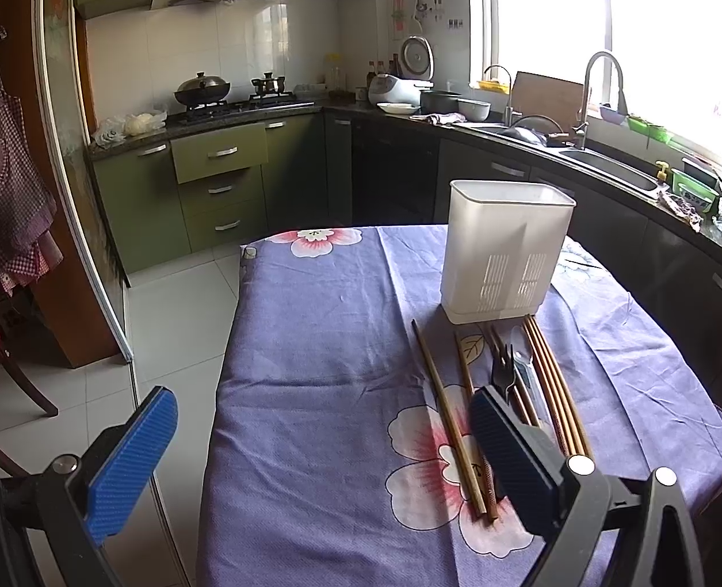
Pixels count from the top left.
Could you estimate how far pixel 82,391 is from the camera?
1: 4.72 m
2: 1.07 m
3: 0.51 m
4: 2.24 m
Answer: 2: 1.07 m
Pixel 279,207 or pixel 177,287: which one is nearer the camera?
1: pixel 177,287
2: pixel 279,207
Answer: 1: pixel 177,287
Can you see whether pixel 135,46 or pixel 71,256 is farther from the camera?
1: pixel 135,46
2: pixel 71,256
Answer: 1: pixel 135,46
What's the camera's distance to pixel 473,138?
1: 1.94 m
2: 1.09 m
Answer: 2: 1.09 m
What depth does the camera see pixel 228,10 at?
1: 1.02 m
2: 1.57 m
Answer: 2: 1.57 m
